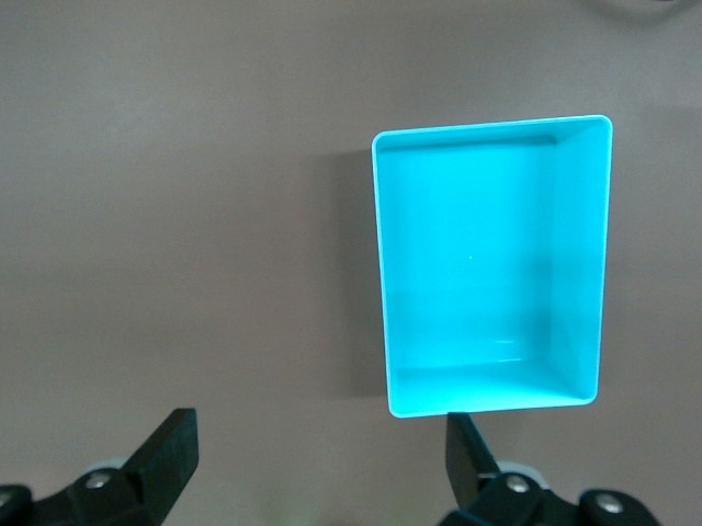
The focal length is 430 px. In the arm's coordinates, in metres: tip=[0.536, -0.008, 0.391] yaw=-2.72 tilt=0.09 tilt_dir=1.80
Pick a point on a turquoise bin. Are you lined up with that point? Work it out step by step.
Turquoise bin: pixel (490, 210)
Spot straight below the gripper: (347, 249)
Error right in the picture ≈ 0.184 m
Error up in the picture ≈ 0.049 m
Picture right, in the arm's axes = (cos(yaw), sin(yaw)) = (cos(-2.72), sin(-2.72)) = (-0.912, -0.409)
Picture up, in the arm's axes = (-sin(yaw), cos(yaw)) = (0.409, -0.912)
Move = error right · picture right + error up · picture up = 0.184 · (-0.912, -0.409) + 0.049 · (0.409, -0.912) = (-0.148, -0.120) m
Target = tip + move = (0.536, -0.008) + (-0.148, -0.120) = (0.388, -0.128) m
Length of the move = √((-0.148)² + (-0.120)²) = 0.191 m
Lined up (within 0.02 m)? 0.191 ≥ 0.02, so no
